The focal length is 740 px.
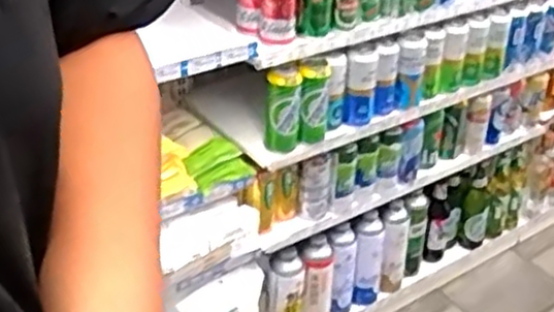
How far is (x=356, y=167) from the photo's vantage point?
5.186ft

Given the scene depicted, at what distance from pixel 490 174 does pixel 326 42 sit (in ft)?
2.360

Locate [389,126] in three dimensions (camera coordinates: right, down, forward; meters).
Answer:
(0.244, -0.065, 1.595)

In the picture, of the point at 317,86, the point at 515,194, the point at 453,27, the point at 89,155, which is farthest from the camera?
the point at 515,194

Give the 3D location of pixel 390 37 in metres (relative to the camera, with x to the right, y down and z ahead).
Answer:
(0.230, -0.240, 1.480)

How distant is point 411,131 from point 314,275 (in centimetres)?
38.3

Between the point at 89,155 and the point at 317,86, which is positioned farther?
the point at 317,86

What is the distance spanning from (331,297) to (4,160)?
1469 mm

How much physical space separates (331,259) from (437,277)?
0.427 m

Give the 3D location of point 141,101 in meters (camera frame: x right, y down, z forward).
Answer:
(-0.077, -0.031, 0.419)

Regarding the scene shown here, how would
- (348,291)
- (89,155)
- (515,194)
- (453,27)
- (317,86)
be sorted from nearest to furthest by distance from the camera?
1. (89,155)
2. (317,86)
3. (453,27)
4. (348,291)
5. (515,194)

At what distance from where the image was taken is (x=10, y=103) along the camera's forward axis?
27.0cm

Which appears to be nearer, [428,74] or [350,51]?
[350,51]

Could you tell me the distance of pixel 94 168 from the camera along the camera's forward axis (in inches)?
14.25

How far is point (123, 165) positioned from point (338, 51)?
1112 mm

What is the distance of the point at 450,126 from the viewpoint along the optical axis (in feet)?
5.729

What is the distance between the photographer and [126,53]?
435 millimetres

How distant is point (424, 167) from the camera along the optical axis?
1726mm

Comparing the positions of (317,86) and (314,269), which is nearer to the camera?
(317,86)

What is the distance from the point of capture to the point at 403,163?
164.7 centimetres

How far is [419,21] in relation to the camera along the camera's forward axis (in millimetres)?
1524

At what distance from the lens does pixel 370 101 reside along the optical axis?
4.969 feet

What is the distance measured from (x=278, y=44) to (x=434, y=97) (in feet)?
1.511
